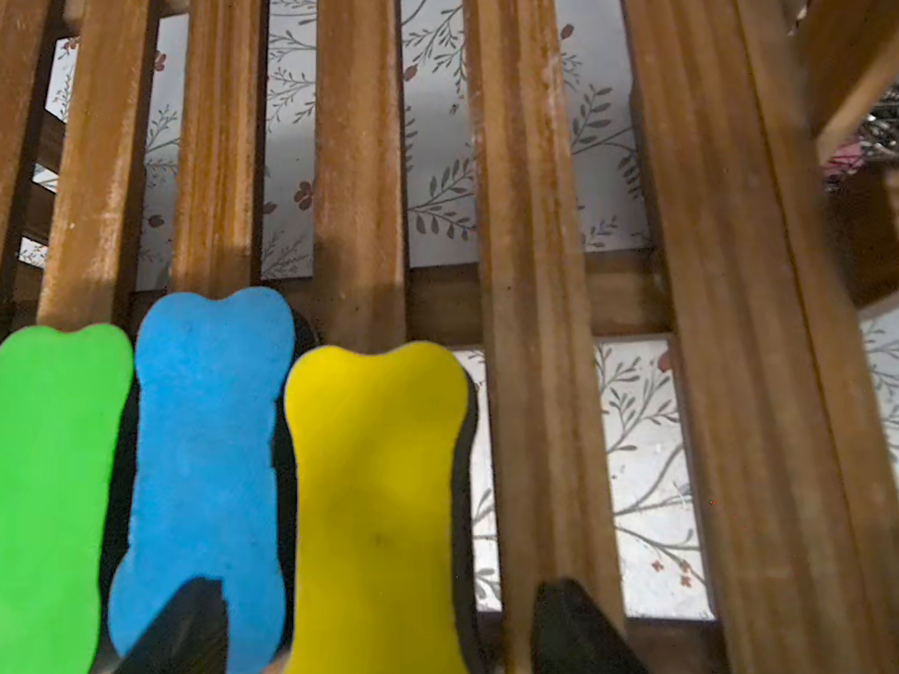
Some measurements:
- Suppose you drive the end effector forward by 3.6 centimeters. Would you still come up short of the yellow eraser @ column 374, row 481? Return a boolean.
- False
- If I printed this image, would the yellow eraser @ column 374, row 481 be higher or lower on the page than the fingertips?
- Higher
